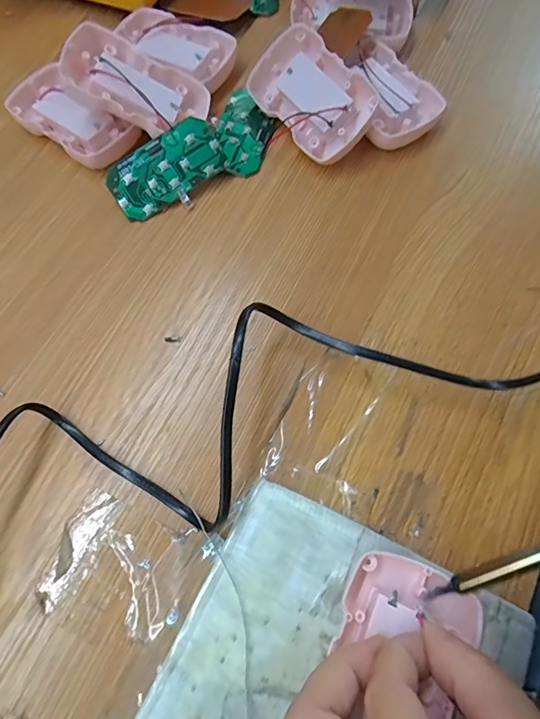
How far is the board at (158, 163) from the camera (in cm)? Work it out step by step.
Edges: (116, 202), (218, 141)
Real size: about 7.6 cm
Apparent size = sqrt((218 - 116)^2 + (202 - 141)^2) = 119 px
Focal length: about 430 px
Distance = focal length * real size / apparent size = 430 * 7.6 / 119 = 27.5 cm
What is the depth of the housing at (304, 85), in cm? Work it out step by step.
Edges: (266, 49), (359, 141)
Real size: about 8.6 cm
Apparent size = sqrt((359 - 266)^2 + (141 - 49)^2) = 131 px
Distance = focal length * real size / apparent size = 430 * 8.6 / 131 = 28.2 cm
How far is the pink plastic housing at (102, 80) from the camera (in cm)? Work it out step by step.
Edges: (69, 35), (205, 119)
Real size: about 10.3 cm
Apparent size = sqrt((205 - 69)^2 + (119 - 35)^2) = 160 px
Distance = focal length * real size / apparent size = 430 * 10.3 / 160 = 27.7 cm
